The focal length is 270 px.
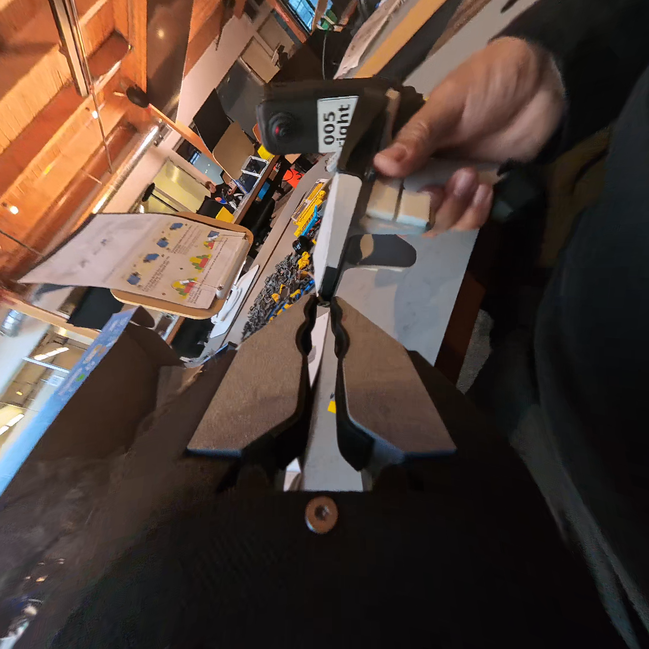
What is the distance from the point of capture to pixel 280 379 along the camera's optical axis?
84mm

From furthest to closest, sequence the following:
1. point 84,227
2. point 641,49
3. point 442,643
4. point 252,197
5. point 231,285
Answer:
1. point 252,197
2. point 84,227
3. point 231,285
4. point 641,49
5. point 442,643

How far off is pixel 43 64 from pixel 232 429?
19.606 ft

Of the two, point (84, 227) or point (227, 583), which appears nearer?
point (227, 583)

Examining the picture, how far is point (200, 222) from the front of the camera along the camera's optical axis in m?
0.76

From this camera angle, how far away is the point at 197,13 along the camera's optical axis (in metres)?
4.90

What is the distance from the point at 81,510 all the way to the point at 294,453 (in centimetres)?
36.2

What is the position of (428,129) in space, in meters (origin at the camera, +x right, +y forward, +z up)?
(0.056, 0.146, 0.104)

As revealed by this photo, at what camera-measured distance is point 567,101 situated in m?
0.15

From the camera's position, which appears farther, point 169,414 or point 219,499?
point 169,414

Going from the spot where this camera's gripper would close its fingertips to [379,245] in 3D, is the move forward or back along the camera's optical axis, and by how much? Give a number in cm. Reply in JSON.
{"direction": "forward", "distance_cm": 3.2}

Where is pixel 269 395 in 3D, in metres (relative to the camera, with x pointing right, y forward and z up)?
(-0.016, 0.078, -0.020)

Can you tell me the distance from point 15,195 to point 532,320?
715.5 cm

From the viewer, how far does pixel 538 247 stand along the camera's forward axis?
0.24 m

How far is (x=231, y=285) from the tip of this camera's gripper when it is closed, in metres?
0.56

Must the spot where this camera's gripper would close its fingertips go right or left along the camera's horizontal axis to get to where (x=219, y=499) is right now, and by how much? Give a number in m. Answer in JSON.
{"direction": "left", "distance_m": 0.020}

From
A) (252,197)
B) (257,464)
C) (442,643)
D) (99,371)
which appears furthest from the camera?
(252,197)

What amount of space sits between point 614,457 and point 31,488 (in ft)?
1.52

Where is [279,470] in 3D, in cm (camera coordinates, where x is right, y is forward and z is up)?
(-1.2, 7.4, -3.9)

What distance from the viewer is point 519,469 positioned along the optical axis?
0.06 meters

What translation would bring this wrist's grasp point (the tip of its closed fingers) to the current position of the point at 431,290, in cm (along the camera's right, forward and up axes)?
(9.1, 7.8, 1.4)

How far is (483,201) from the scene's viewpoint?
0.17 metres

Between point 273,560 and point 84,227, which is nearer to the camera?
point 273,560

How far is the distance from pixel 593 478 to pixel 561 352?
58mm

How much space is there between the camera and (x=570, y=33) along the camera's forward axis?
0.14 metres

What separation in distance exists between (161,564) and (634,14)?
11.02 inches

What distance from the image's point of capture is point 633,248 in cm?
9.8
